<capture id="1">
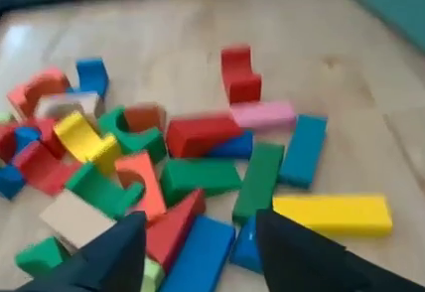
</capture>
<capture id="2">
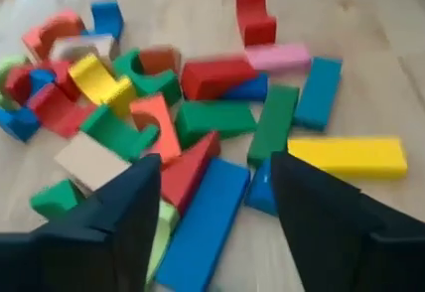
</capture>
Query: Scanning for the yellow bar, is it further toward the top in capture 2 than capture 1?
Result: yes
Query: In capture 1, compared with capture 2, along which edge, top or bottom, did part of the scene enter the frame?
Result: top
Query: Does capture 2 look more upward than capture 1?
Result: no
